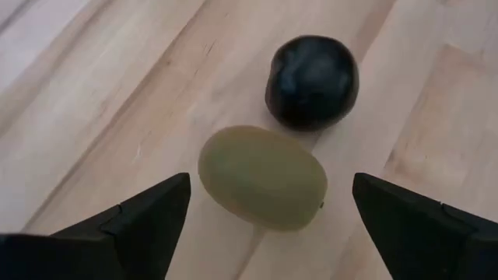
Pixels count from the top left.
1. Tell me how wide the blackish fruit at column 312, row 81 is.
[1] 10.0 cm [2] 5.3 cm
[2] 5.3 cm
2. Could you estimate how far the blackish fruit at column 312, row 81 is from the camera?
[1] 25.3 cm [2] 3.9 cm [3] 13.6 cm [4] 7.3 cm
[3] 13.6 cm
